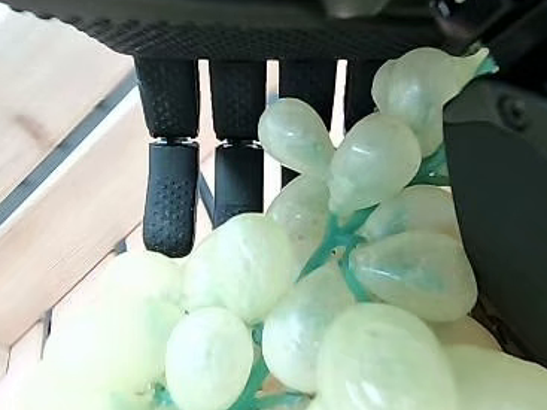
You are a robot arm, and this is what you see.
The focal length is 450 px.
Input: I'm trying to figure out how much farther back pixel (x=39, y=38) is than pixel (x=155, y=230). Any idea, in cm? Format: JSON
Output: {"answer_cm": 13.6}
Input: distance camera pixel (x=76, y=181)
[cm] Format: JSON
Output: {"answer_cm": 28.3}
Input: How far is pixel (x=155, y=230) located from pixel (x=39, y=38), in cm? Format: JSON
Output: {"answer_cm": 19.7}
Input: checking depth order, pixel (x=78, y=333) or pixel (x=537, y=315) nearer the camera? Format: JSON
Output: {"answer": "pixel (x=537, y=315)"}
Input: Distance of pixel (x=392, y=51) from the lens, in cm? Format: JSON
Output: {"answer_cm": 7.9}
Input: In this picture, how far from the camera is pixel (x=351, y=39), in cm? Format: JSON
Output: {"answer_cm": 7.3}
